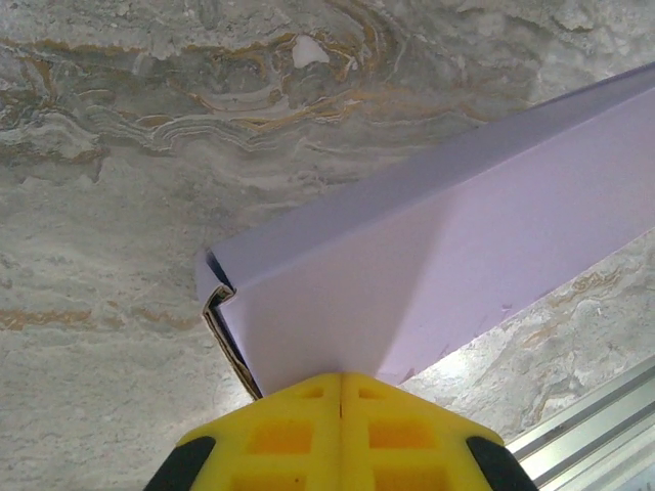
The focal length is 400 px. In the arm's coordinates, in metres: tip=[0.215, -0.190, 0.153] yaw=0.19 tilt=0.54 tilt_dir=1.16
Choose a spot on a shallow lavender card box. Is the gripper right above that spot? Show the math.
Shallow lavender card box: at (383, 275)
Where the gripper would land: (257, 305)
Gap right in the image ≈ 0.010 m
Gap up in the image ≈ 0.028 m
Image right, in the arm's axes = (cos(yaw), sin(yaw)) = (cos(0.19), sin(0.19)) = (0.982, 0.189)
Image up, in the arm's axes = (-sin(yaw), cos(yaw)) = (-0.189, 0.982)
Move = gap right × image right + gap up × image up = 0.010 × (0.982, 0.189) + 0.028 × (-0.189, 0.982) = (0.005, 0.029) m
Goal = tip + move = (0.215, -0.190) + (0.005, 0.029) = (0.220, -0.161) m
Length of the move = √(0.005² + 0.029²) = 0.029 m
Lined up (within 0.02 m)? 0.029 ≥ 0.02, so no
